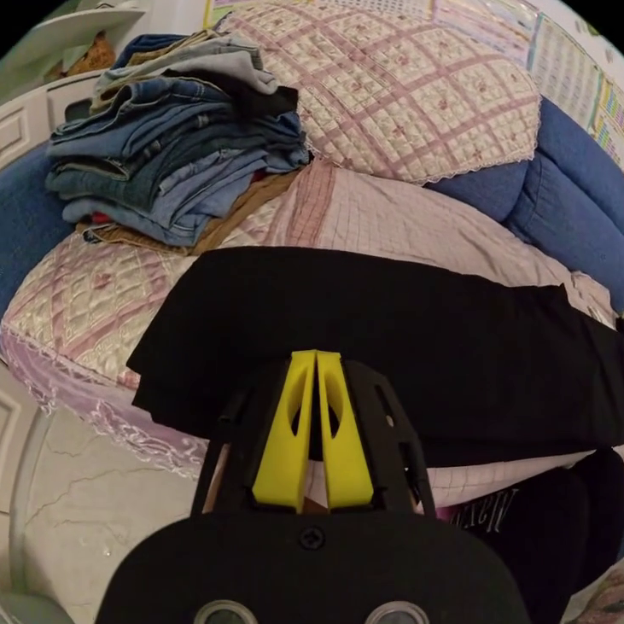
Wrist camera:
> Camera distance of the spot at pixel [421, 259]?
Roughly 92.9 centimeters
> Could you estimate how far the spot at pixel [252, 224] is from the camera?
Roughly 99.2 centimeters
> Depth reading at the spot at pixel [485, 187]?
Roughly 142.6 centimeters
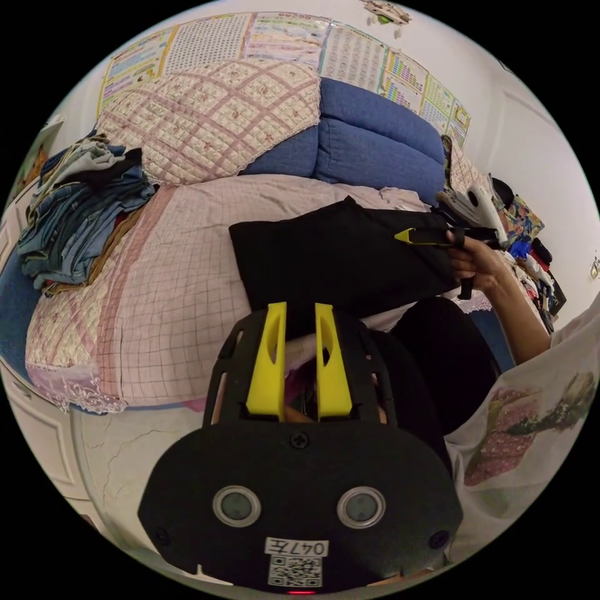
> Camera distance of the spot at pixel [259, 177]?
Roughly 141.3 centimeters
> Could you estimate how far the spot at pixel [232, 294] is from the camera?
Roughly 59.7 centimeters
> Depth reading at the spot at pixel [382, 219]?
Roughly 107.0 centimeters
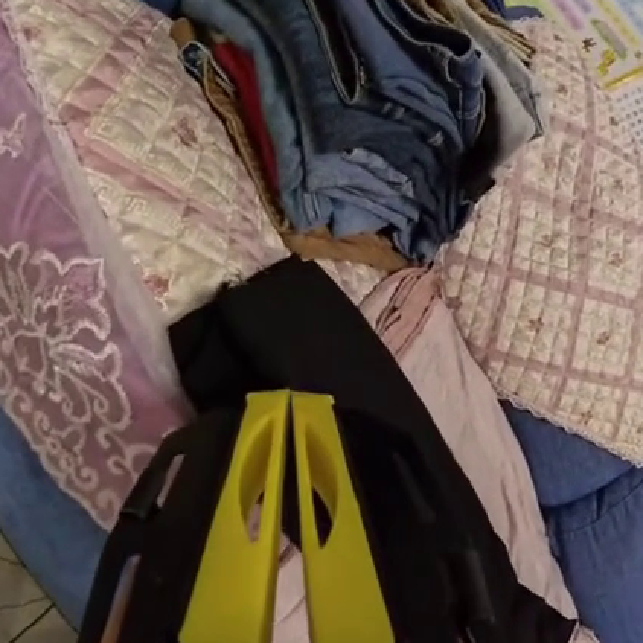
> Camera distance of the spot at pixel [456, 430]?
Roughly 151.0 centimeters
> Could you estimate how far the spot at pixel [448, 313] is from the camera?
Roughly 213.5 centimeters
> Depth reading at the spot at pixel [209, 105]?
Roughly 119.7 centimeters
